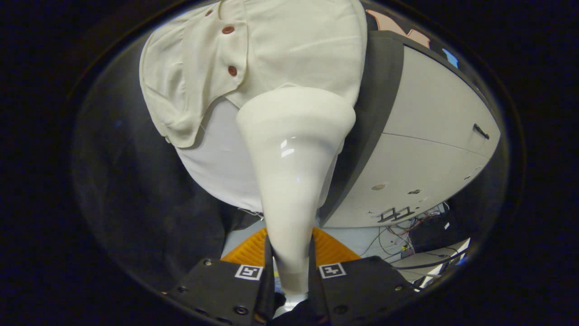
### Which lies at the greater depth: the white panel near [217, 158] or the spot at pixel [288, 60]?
the white panel near [217, 158]

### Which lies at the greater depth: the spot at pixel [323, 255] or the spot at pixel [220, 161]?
the spot at pixel [220, 161]

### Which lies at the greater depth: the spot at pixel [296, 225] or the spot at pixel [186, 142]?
the spot at pixel [186, 142]

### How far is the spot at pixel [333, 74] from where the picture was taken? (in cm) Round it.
~12 centimetres

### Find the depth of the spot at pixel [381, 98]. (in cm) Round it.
~11 centimetres

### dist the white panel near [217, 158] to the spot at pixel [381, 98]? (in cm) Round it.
~25 centimetres

